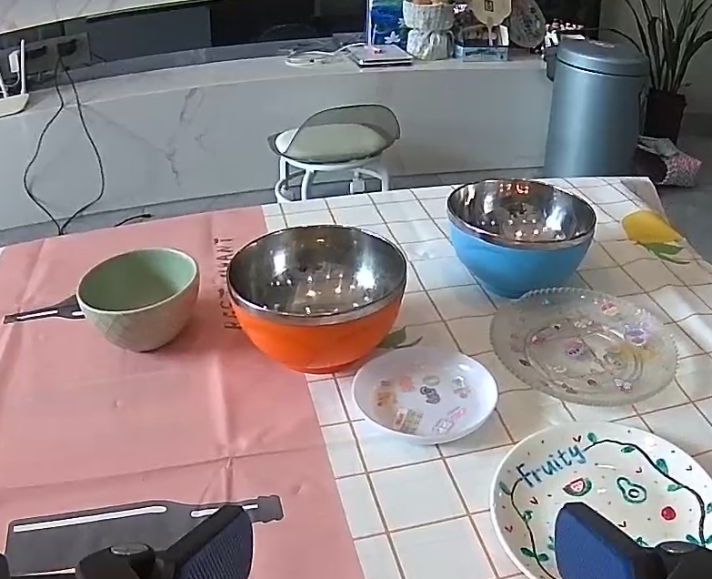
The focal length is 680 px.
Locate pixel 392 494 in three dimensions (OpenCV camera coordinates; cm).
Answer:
(2.0, 11.9, 38.1)

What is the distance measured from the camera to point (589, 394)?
0.446m

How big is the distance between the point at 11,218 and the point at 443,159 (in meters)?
1.146

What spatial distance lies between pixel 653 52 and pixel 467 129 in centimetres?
65.1

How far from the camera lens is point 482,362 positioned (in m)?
0.483

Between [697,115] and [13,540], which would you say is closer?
[13,540]

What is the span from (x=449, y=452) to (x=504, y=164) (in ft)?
4.961

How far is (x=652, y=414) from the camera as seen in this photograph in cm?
43.0

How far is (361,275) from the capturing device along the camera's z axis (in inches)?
19.61

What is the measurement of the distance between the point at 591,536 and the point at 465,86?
1.687 metres

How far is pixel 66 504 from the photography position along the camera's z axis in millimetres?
373

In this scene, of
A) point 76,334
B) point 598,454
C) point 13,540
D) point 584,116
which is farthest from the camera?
point 584,116

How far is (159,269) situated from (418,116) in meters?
1.284

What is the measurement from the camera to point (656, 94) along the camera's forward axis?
183.9cm

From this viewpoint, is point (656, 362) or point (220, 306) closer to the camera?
point (656, 362)

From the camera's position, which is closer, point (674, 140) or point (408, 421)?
point (408, 421)

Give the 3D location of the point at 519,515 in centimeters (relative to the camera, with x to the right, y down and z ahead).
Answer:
(9.0, 12.5, 35.4)

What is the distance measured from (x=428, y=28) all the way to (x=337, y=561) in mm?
1608

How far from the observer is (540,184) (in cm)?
58.7

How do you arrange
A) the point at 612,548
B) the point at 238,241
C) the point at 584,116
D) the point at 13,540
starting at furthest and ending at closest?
the point at 584,116 → the point at 238,241 → the point at 13,540 → the point at 612,548

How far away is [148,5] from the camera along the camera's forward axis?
64.75 inches

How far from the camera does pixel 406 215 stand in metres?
0.692

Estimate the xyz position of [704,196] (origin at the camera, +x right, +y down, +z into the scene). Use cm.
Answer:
(96.9, -28.1, 171.7)
